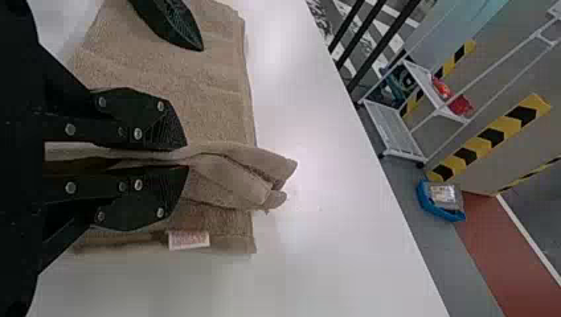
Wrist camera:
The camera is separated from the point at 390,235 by 31.2 centimetres.
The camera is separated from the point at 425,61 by 221.7 centimetres.
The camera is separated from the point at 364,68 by 218.6 centimetres.
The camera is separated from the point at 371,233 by 30.2 centimetres.
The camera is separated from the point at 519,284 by 181.9 centimetres.
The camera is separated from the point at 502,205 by 241.9 centimetres.
